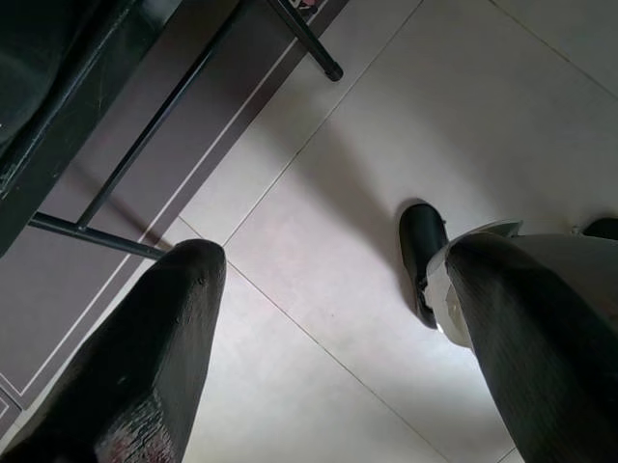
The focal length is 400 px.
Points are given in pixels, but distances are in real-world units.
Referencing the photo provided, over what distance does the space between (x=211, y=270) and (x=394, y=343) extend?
0.573m

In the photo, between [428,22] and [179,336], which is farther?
[428,22]

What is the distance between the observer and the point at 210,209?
0.647 meters

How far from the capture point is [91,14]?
23.7 cm

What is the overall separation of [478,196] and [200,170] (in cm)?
43.6

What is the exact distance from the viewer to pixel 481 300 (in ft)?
0.278

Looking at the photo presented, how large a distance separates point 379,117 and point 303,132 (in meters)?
0.117

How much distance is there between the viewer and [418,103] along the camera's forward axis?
0.580m

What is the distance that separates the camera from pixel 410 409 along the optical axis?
617 millimetres

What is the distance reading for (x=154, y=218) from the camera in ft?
2.172

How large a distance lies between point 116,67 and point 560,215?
580 mm

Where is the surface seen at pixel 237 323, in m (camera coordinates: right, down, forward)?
(-0.126, 0.155, 0.656)

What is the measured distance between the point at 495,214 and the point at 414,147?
0.156m

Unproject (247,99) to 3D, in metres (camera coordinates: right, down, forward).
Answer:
(-0.102, -0.207, 0.619)

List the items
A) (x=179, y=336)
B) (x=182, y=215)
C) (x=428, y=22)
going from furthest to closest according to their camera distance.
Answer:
(x=182, y=215) > (x=428, y=22) > (x=179, y=336)

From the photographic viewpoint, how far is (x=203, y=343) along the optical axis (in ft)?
0.269

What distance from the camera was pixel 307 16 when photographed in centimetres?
59.4

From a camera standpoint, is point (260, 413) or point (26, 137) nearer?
point (26, 137)

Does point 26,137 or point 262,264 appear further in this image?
point 262,264

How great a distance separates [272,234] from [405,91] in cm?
29.9

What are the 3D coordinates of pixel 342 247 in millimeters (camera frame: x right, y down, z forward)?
(47, 26, 619)

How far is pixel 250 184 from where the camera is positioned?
633 millimetres

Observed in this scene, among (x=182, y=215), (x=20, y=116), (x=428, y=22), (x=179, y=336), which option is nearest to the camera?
(x=179, y=336)
